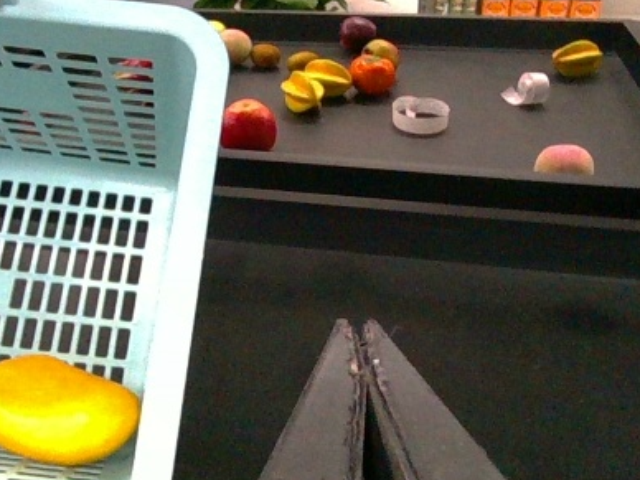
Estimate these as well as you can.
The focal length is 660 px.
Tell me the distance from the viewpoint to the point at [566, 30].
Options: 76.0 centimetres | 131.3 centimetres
131.3 centimetres
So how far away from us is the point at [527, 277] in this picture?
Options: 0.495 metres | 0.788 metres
0.788 metres
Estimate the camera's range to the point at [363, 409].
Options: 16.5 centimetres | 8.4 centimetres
8.4 centimetres
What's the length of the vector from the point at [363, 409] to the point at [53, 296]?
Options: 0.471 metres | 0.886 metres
0.471 metres
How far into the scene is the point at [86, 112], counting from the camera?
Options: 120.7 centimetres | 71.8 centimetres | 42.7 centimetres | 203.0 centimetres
42.7 centimetres
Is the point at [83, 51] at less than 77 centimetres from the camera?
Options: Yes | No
Yes
